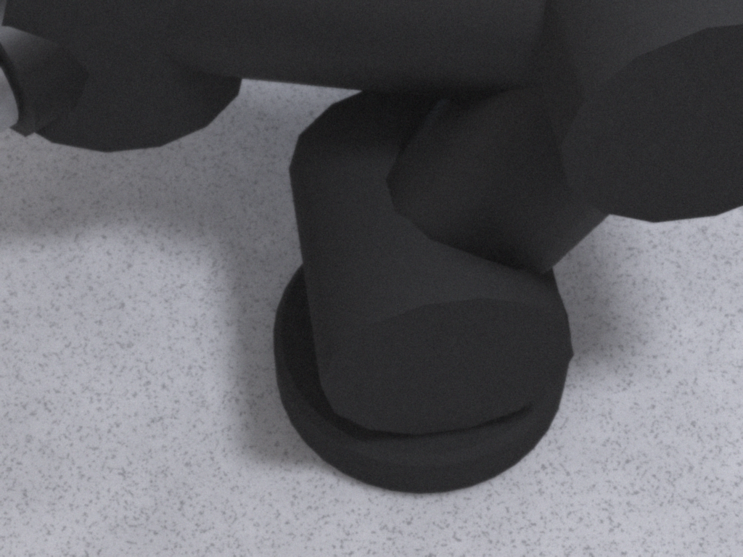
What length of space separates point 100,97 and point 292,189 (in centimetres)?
9.8

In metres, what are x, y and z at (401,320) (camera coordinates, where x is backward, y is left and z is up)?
(-0.610, -0.012, -0.016)

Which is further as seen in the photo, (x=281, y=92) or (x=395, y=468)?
(x=281, y=92)

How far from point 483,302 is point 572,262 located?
19.2 cm

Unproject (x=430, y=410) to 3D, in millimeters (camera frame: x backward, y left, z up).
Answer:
(-673, -26, -57)

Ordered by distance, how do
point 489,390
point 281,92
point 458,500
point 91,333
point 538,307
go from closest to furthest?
point 538,307 → point 489,390 → point 458,500 → point 91,333 → point 281,92

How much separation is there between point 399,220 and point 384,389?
0.074 metres

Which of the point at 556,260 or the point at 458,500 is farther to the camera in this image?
the point at 458,500

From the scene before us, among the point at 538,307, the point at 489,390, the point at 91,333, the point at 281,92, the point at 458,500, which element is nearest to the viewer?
the point at 538,307

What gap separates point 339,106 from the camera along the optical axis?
2.202ft

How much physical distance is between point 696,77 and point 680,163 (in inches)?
1.80

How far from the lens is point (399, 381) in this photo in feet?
2.129

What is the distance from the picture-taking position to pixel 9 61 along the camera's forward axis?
61.4cm

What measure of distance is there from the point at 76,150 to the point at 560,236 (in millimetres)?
325

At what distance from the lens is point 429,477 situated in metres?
0.700

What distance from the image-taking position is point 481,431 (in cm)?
69.6

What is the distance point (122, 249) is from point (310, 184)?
16.3 cm

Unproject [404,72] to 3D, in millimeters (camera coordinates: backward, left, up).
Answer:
(-590, -13, 78)

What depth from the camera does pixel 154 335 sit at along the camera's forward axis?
76.6 cm

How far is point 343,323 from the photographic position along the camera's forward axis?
2.047 feet

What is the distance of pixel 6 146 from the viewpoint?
83.3 cm

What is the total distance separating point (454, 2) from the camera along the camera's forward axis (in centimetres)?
56.3
